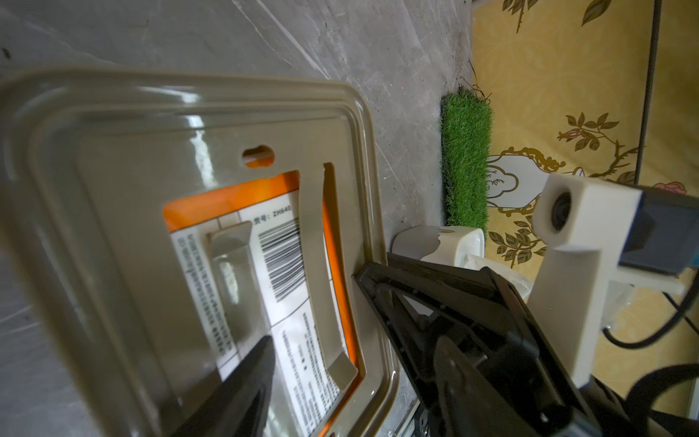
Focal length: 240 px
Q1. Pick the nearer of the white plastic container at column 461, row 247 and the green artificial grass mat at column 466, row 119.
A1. It looks like the white plastic container is nearer.

